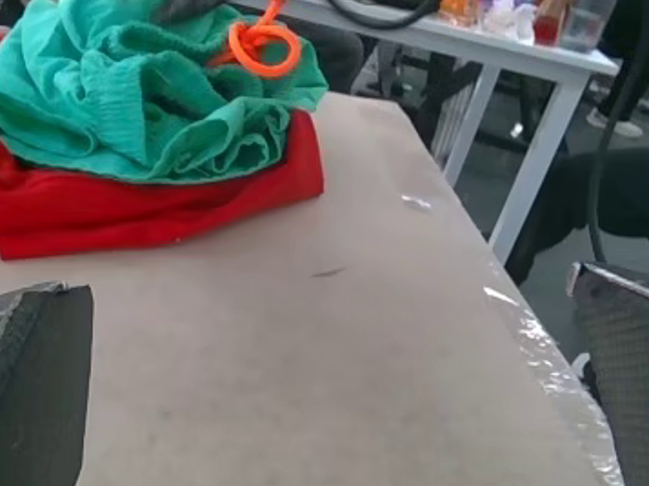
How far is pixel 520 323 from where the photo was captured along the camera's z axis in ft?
1.186

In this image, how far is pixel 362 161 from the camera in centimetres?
50.9

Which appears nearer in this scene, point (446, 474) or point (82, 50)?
point (446, 474)

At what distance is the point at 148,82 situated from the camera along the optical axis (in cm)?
37.9

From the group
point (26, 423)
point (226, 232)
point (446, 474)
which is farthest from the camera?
point (226, 232)

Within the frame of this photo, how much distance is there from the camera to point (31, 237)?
315 mm

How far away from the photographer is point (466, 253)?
41.7 centimetres

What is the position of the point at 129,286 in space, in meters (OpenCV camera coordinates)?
(-0.087, 0.019, 0.313)

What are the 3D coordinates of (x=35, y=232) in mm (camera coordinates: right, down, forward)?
(-131, -5, 316)

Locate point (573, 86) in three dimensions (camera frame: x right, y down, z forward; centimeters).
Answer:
(42.2, -26.6, 126.7)

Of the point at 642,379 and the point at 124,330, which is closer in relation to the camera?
the point at 642,379

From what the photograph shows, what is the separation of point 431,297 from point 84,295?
28.1cm

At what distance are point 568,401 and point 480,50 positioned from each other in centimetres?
99.8

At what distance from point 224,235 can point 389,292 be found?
90 millimetres

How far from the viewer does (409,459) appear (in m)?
0.259

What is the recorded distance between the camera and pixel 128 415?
0.243 meters

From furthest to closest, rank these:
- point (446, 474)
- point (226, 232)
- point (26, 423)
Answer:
point (226, 232), point (446, 474), point (26, 423)

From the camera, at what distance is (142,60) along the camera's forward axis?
1.197ft

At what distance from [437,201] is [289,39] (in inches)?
5.77

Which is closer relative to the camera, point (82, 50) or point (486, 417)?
point (486, 417)

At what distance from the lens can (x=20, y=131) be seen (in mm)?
351

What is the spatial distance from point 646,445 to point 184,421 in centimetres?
18.8
